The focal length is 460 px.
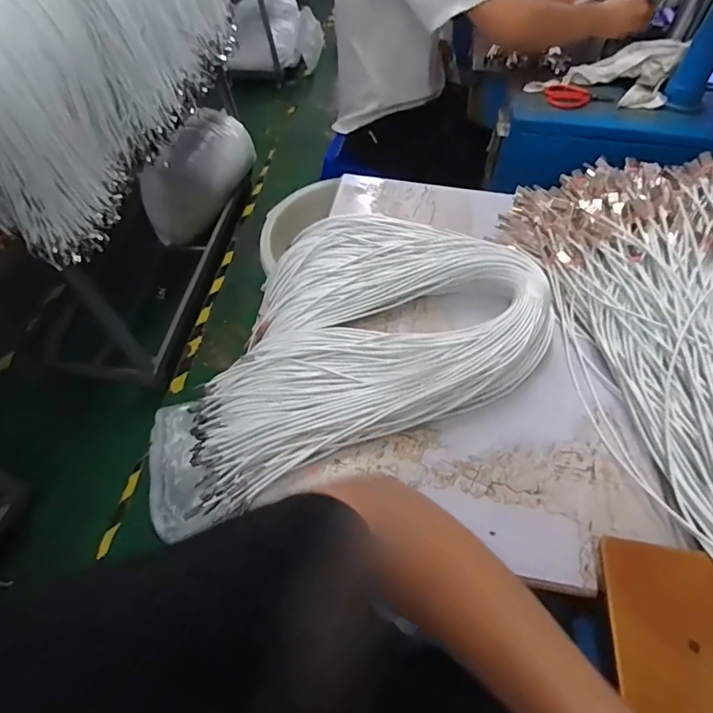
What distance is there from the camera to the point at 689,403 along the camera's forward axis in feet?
1.526

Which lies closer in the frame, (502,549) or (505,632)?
(505,632)

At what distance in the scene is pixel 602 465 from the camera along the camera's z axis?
19.31 inches

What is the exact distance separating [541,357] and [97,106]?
1.013m

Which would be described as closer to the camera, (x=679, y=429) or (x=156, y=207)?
(x=679, y=429)

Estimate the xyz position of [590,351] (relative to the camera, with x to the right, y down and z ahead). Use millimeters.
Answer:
(283, -6, 559)

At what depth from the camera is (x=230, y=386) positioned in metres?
0.543

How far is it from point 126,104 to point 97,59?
0.099 meters

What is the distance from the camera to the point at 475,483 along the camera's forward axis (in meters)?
0.478

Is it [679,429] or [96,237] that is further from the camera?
[96,237]

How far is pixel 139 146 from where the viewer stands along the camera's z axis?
1.089 metres

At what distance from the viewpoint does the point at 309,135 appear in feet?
7.114

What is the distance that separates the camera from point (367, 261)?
621 millimetres

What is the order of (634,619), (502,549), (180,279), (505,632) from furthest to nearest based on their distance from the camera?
(180,279) → (502,549) → (634,619) → (505,632)

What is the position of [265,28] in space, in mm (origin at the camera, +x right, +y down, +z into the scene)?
(-428, -1552, 2187)

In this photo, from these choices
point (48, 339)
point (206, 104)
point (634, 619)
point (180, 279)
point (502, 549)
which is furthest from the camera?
point (206, 104)

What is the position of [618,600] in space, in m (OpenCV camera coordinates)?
(0.217, 0.202, 0.383)

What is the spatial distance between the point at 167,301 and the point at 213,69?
69.8cm

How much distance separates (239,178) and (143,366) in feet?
2.709

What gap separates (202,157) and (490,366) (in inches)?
58.53

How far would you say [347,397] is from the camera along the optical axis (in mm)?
503

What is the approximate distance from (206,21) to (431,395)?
1.333 m

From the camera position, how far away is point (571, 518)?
17.99 inches
